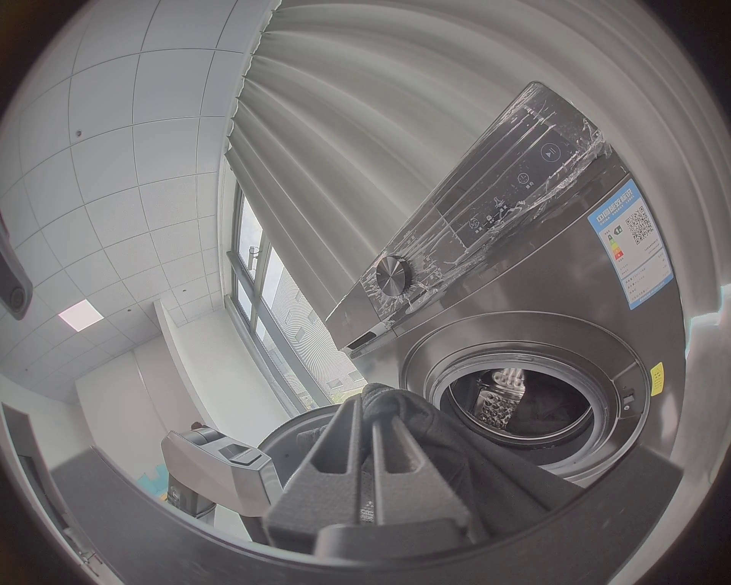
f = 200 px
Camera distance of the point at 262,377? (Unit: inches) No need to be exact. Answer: about 124 inches
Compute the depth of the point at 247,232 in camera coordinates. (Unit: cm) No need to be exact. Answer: about 220 centimetres
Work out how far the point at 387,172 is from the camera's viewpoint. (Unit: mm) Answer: about 697 millimetres
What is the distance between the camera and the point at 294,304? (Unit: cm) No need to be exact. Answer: about 215 centimetres
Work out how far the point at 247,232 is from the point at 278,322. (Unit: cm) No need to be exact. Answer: about 126 centimetres
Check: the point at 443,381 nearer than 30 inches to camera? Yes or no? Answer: yes
